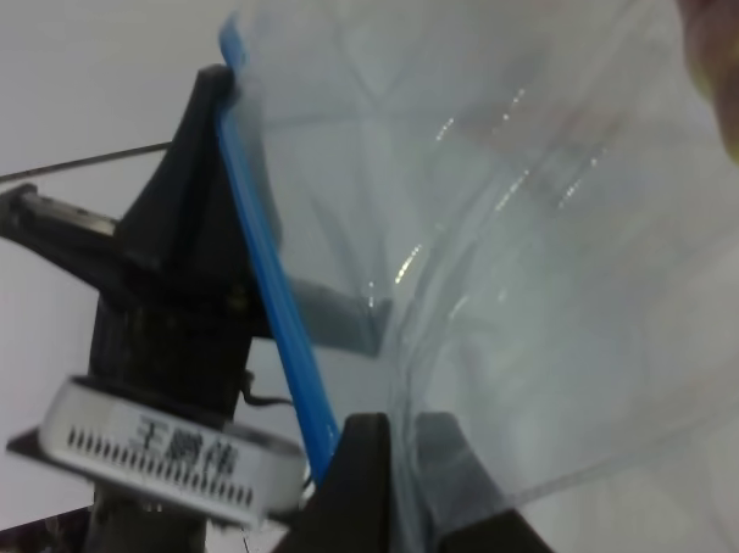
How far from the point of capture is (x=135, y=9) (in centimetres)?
71.9

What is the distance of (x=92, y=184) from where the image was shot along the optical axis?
79.7 centimetres

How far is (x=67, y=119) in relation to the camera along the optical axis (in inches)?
30.09

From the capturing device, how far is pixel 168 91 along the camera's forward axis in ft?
2.516

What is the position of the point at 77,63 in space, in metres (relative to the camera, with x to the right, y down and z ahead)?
(-0.288, -0.210, 0.736)

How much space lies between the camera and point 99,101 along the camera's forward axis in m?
0.761

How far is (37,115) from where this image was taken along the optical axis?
75.6cm

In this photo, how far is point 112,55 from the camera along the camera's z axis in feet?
2.420

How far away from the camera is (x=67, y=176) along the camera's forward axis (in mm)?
788

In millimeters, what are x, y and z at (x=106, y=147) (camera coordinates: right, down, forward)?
(-278, -136, 786)

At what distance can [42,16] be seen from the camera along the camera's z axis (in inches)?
27.95

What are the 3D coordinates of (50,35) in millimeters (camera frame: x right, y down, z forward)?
(-307, -232, 718)
